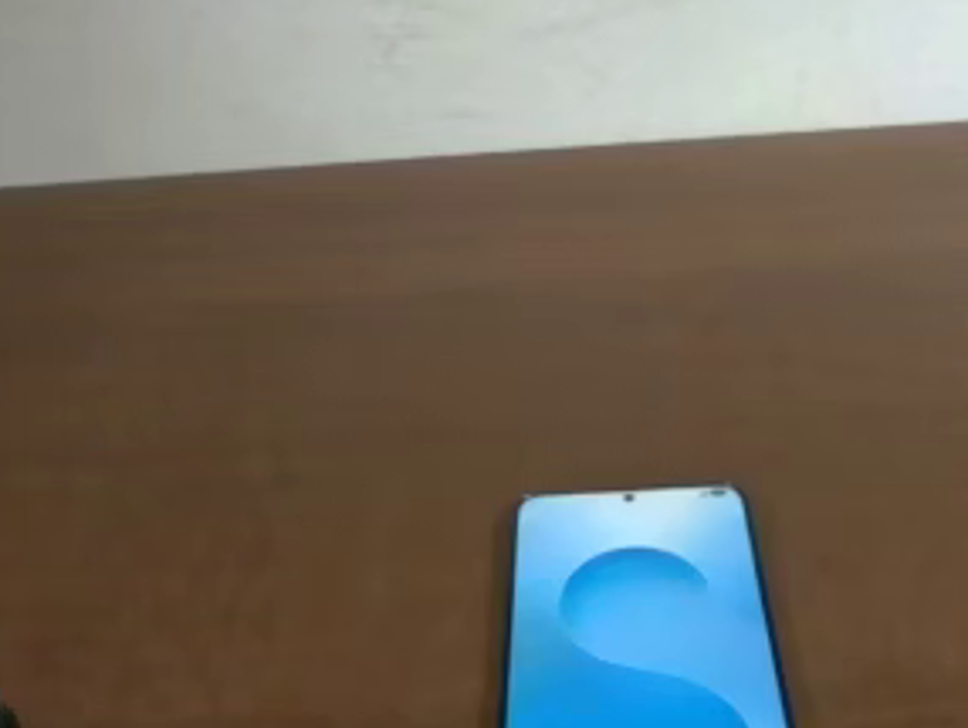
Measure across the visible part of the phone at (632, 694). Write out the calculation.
Real span ≈ 7.3 cm
Edges: (506, 694), (783, 694)
Span in the image = 783 − 506 = 277 px
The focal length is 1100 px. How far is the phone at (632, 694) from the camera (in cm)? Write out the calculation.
Depth = focal length × real span / span in the image = 1100 × 7.3 / 277 = 29.0 cm
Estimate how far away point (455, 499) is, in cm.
37.7
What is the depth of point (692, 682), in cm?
29.2
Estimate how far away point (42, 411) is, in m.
0.44
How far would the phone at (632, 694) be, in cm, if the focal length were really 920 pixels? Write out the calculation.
Depth = focal length × real span / span in the image = 920 × 7.3 / 277 = 24.2 cm
